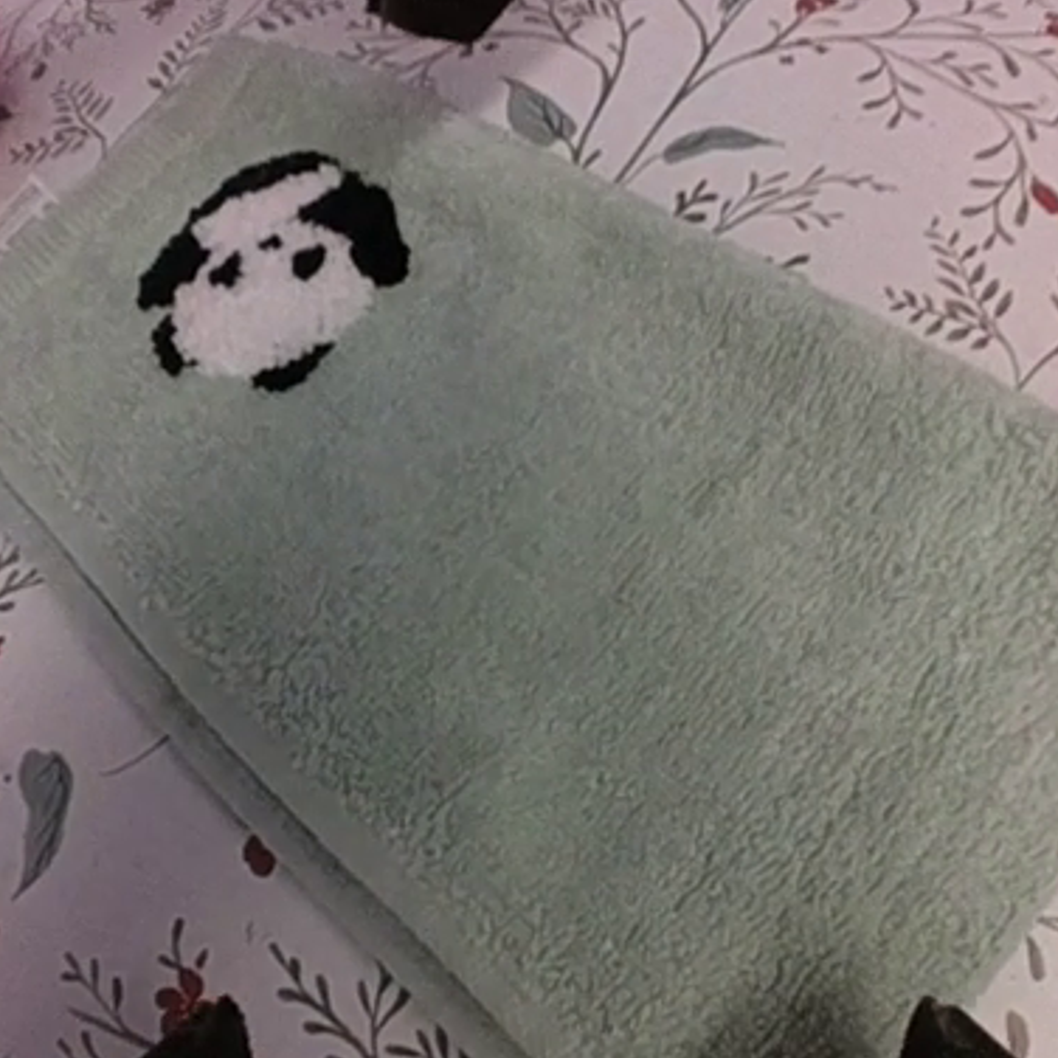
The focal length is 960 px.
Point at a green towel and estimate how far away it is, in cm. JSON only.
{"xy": [679, 654], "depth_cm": 13.7}
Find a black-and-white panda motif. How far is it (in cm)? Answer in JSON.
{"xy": [279, 260], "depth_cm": 17.5}
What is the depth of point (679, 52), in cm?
22.0
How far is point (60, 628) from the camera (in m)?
0.171
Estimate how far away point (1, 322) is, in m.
0.189
